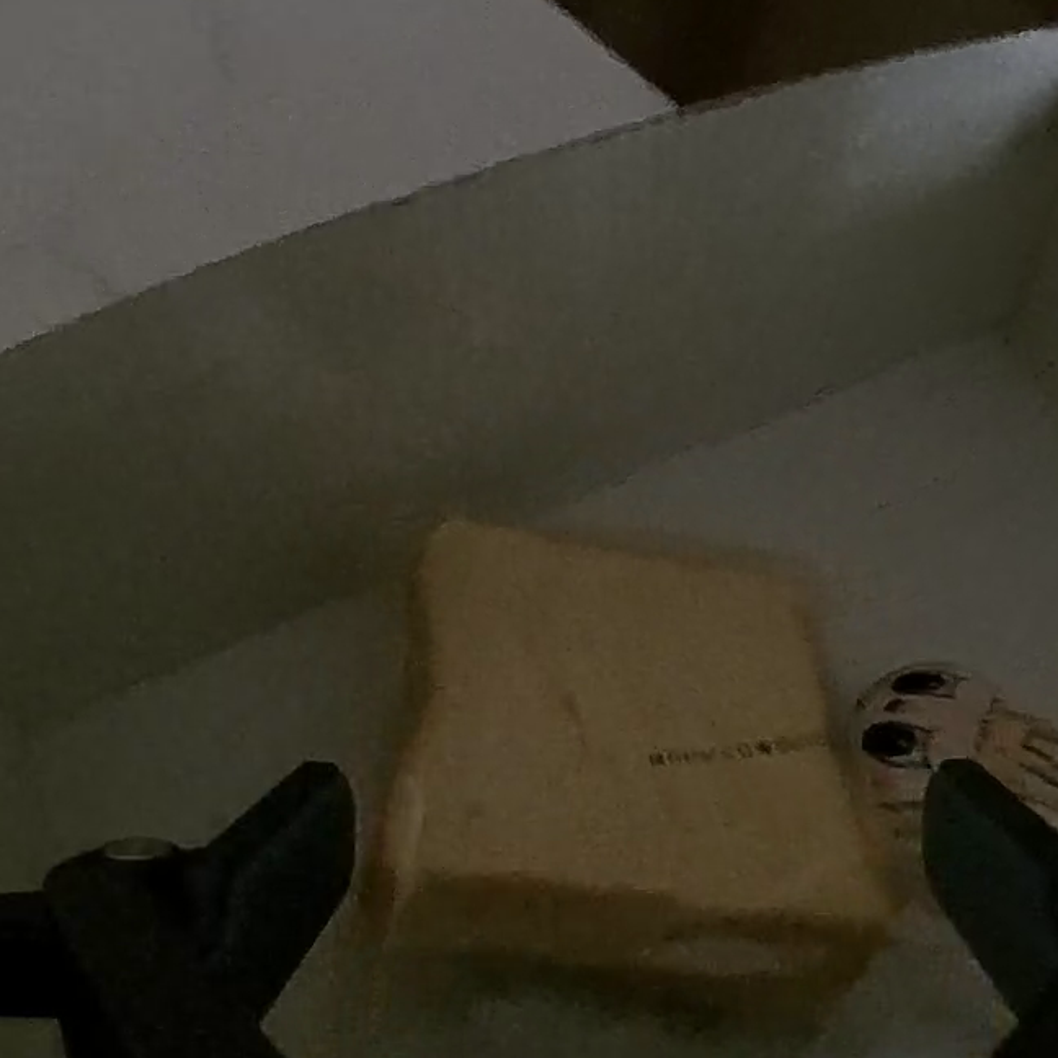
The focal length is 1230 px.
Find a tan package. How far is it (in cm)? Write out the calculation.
Position in the image: (621, 786)
Endpoints: (415, 732), (855, 803)
Apparent size = sqrt((855 - 415)^2 + (803 - 732)^2) = 446 px
Real size: about 7.0 cm
Distance from the camera = focal length * real size / apparent size = 1230 * 7.0 / 446 = 19.3 cm
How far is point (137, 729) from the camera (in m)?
0.244
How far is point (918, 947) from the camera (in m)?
0.227
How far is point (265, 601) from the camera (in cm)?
25.3
